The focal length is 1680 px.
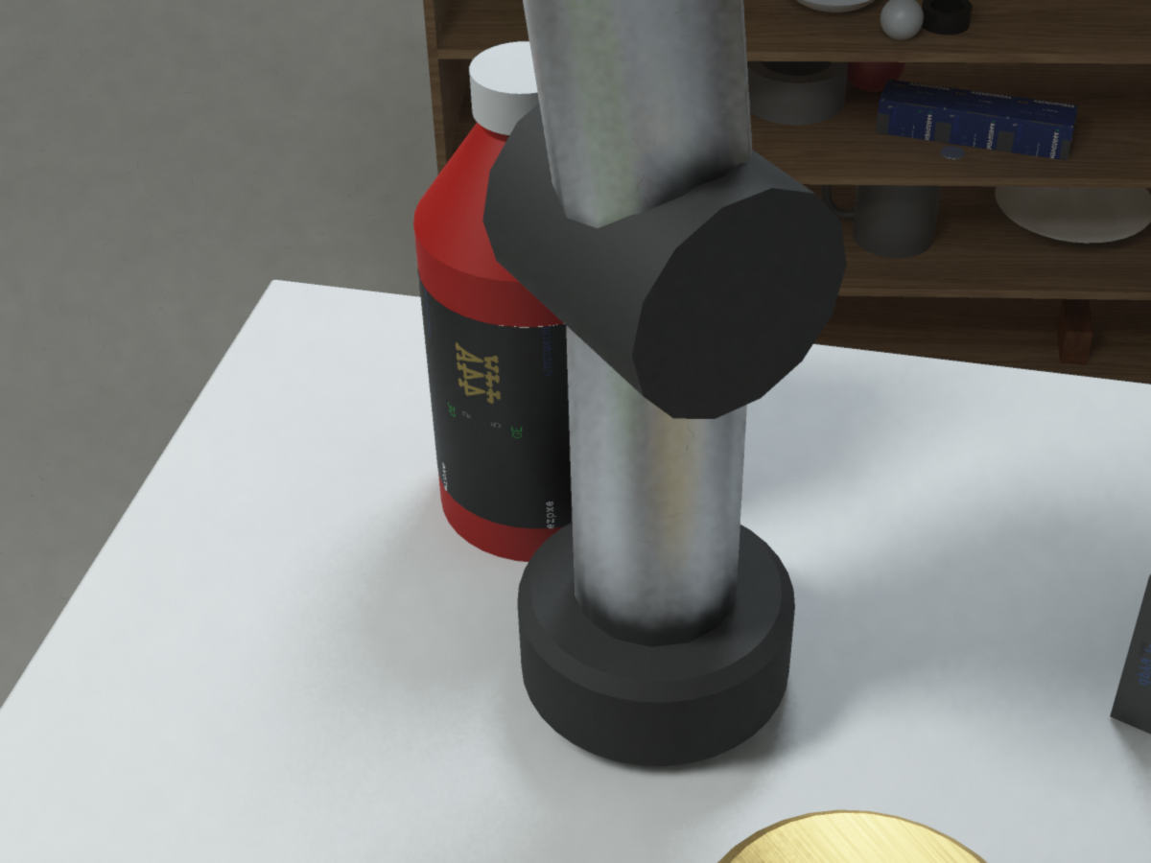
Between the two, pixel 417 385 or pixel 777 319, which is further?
pixel 417 385

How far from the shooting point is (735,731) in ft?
1.54

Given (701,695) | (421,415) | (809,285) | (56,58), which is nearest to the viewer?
(809,285)

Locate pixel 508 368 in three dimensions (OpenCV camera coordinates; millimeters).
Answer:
(-19, -18, 488)

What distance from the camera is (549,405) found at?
0.50m

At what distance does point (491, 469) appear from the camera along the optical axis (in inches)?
20.33

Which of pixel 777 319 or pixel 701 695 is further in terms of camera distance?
pixel 701 695

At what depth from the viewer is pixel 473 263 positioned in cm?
47.0

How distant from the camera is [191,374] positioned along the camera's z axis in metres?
2.11

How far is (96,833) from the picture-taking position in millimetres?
461

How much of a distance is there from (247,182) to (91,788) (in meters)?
2.06

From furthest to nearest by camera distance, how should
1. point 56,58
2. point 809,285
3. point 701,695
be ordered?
point 56,58
point 701,695
point 809,285

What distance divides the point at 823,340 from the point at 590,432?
59.19 inches

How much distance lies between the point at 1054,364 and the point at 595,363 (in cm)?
154.1

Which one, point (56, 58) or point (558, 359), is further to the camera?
point (56, 58)

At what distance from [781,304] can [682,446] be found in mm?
48

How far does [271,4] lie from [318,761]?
8.527 ft

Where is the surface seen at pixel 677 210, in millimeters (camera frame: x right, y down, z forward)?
(22, -48, 366)

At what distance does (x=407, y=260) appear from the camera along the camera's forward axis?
7.526ft

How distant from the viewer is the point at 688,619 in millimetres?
458

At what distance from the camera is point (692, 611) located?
456 mm

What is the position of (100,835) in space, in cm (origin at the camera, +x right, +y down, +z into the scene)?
(-13.0, 11.1, 46.1)

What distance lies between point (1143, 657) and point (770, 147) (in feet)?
4.23
